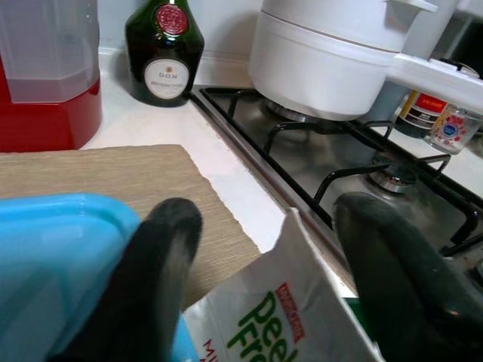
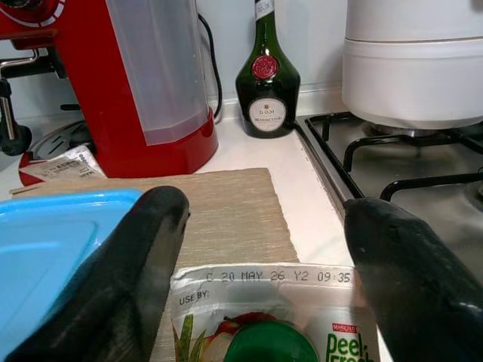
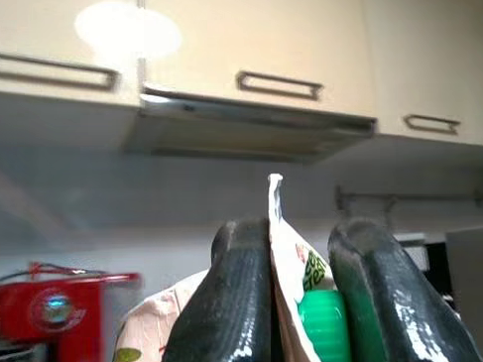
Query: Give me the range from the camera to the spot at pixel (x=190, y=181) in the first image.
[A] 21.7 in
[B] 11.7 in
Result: B
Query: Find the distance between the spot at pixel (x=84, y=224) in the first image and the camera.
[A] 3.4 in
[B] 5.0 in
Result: B
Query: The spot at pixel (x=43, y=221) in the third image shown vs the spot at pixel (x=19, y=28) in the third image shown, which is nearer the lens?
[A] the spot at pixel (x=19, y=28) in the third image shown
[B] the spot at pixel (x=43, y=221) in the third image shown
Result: A
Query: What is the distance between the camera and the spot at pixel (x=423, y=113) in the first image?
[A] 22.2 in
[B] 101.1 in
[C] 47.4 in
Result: A
